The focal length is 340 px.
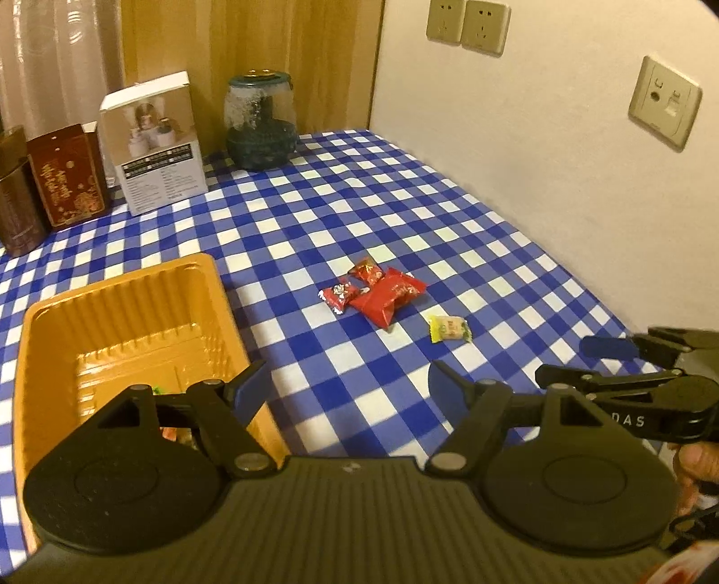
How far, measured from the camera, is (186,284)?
0.30m

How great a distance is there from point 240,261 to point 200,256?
86 millimetres

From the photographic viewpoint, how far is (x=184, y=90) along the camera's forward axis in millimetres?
362

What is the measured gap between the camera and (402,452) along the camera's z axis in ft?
0.80

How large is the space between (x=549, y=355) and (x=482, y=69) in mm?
437

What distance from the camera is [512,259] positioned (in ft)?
1.42

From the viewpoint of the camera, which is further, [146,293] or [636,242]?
[636,242]

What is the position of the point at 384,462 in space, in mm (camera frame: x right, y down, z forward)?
(7, 36, 60)

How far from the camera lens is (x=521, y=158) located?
0.44 metres

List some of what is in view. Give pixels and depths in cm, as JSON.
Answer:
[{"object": "checked table", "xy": [360, 202], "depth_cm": 49.8}, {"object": "tray", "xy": [134, 324], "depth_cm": 28.8}]

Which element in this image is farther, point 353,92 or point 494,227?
point 353,92

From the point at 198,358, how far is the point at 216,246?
163 millimetres

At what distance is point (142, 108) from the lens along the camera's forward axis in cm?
34.5

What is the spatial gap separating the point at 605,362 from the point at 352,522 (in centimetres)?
41.3

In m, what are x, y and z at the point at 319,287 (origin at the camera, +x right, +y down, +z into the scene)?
(-0.034, 0.004, 0.368)

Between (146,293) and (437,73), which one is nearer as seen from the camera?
(146,293)

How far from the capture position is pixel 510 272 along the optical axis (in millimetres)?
412

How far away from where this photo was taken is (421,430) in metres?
0.26
